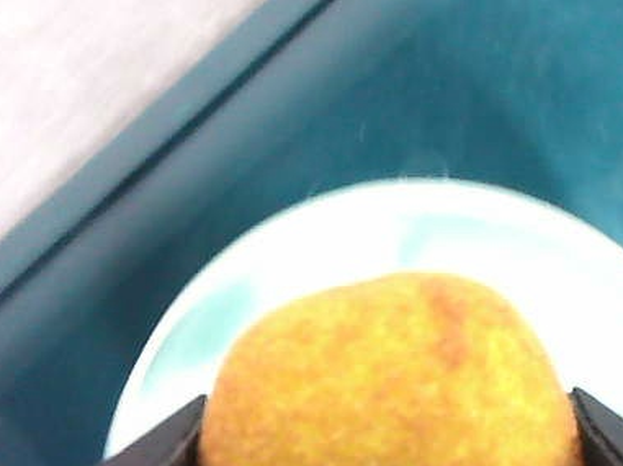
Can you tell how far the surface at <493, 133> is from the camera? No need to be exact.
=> 19 centimeters
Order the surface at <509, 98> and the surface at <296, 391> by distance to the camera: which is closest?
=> the surface at <296, 391>
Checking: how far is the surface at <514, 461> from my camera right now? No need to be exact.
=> 10 centimeters
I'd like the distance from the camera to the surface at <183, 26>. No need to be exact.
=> 20 centimeters
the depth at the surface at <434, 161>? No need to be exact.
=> 19 centimeters
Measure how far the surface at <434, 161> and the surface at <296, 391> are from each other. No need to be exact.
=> 11 centimeters
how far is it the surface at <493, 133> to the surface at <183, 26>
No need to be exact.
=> 9 centimeters
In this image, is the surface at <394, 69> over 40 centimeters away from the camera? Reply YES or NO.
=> NO
